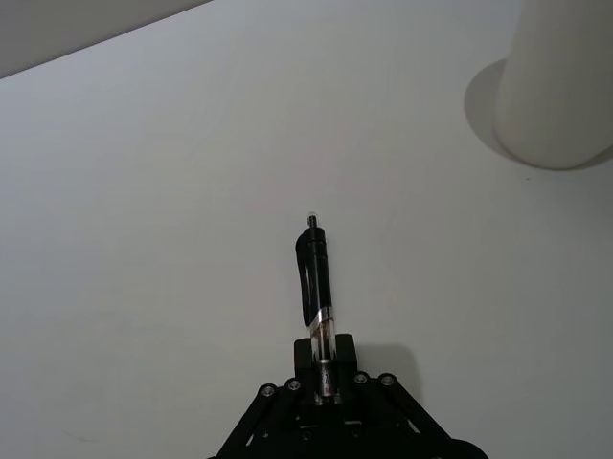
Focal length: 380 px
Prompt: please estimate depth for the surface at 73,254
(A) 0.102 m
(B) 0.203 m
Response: B

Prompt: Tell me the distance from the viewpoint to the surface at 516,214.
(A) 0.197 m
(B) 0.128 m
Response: A

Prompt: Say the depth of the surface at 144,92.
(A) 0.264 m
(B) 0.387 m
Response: A

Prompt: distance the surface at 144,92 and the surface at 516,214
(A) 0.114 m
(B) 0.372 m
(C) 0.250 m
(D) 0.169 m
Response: C

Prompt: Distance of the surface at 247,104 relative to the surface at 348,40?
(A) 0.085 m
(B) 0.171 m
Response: A

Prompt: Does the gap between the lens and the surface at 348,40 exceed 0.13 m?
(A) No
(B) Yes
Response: B

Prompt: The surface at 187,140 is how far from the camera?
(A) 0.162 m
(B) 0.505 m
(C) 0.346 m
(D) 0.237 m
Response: D

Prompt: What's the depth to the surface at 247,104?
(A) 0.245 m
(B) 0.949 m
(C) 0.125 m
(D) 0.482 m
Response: A

